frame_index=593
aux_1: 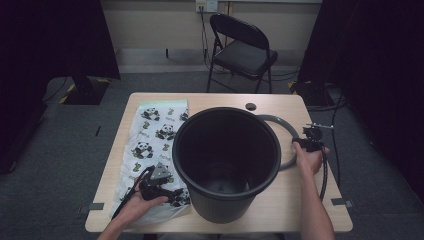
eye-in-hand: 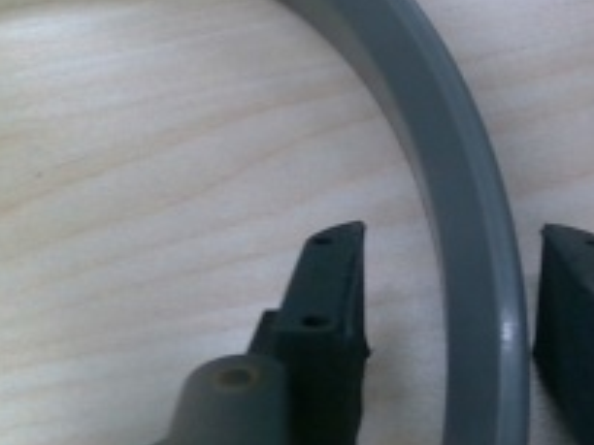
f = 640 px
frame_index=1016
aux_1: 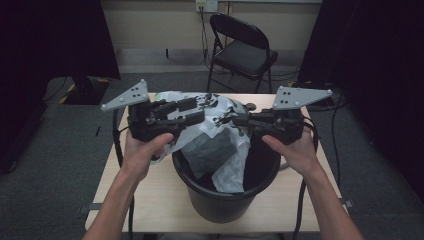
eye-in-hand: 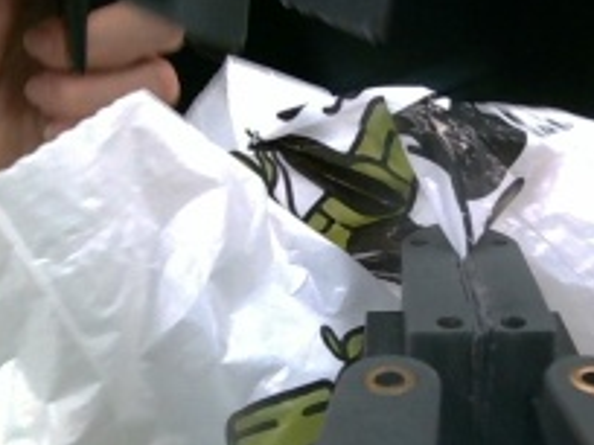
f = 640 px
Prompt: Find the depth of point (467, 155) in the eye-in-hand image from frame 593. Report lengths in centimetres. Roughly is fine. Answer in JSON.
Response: {"estimate_cm": 11}

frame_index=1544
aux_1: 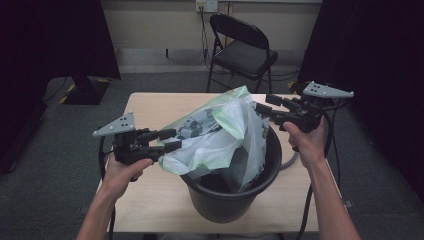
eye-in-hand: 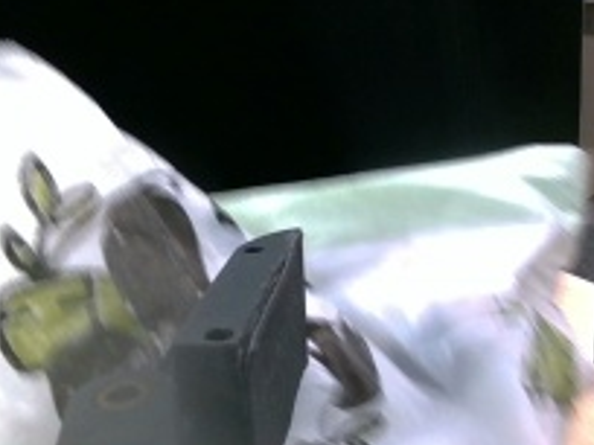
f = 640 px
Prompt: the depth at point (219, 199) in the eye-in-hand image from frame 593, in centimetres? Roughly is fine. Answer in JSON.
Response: {"estimate_cm": 14}

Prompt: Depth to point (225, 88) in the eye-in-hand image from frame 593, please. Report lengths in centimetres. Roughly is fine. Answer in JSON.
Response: {"estimate_cm": 15}

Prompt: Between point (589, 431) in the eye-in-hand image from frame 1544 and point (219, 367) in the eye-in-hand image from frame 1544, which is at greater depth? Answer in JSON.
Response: {"estimate": "point (589, 431) in the eye-in-hand image from frame 1544"}

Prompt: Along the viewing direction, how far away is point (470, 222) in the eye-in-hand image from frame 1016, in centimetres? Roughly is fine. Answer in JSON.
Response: {"estimate_cm": 13}

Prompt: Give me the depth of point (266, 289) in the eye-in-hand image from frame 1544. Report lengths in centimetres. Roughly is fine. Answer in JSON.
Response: {"estimate_cm": 9}

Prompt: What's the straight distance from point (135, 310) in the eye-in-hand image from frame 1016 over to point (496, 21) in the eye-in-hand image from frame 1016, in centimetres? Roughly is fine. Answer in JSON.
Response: {"estimate_cm": 160}

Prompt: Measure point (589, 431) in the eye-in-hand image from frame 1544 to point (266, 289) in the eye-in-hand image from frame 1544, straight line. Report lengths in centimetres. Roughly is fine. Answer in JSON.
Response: {"estimate_cm": 44}

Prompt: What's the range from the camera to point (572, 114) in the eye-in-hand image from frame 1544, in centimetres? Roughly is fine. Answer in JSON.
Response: {"estimate_cm": 143}

